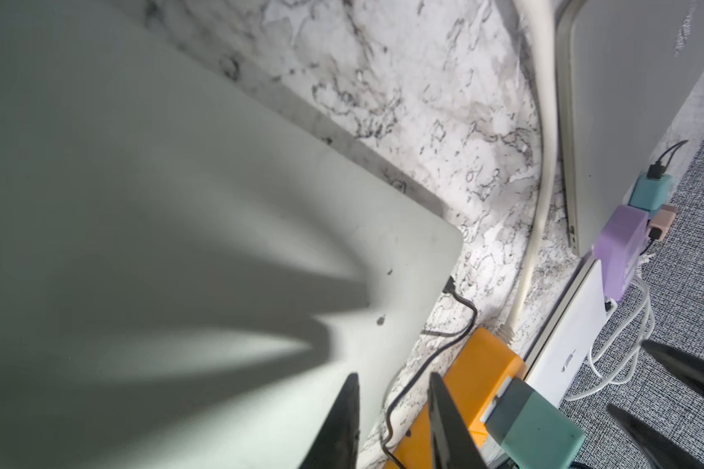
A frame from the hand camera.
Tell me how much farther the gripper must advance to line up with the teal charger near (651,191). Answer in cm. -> 25.8 cm or so.
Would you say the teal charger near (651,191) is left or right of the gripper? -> Easy: right.
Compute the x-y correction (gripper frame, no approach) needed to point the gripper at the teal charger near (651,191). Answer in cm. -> Move 31.9 cm right and 2.7 cm down.
